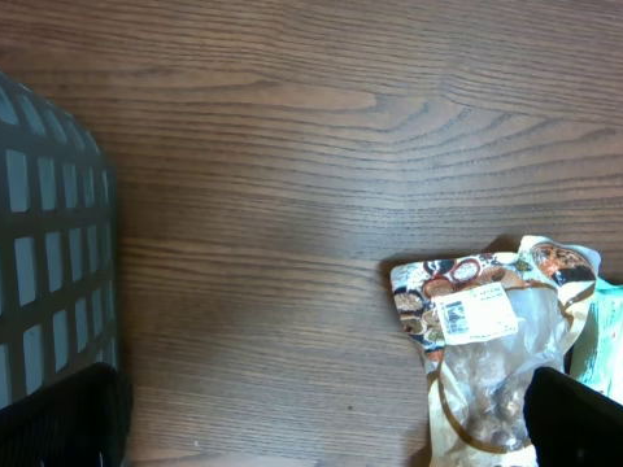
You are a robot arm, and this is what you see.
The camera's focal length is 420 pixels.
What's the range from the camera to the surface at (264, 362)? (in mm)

Around 325 mm.

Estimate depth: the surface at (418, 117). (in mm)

Around 311 mm.

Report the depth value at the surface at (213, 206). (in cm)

Around 31.4 cm.

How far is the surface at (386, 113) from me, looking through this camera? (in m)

Around 0.311 m.

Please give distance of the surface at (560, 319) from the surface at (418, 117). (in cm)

Around 17.9 cm.

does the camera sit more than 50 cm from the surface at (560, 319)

No.

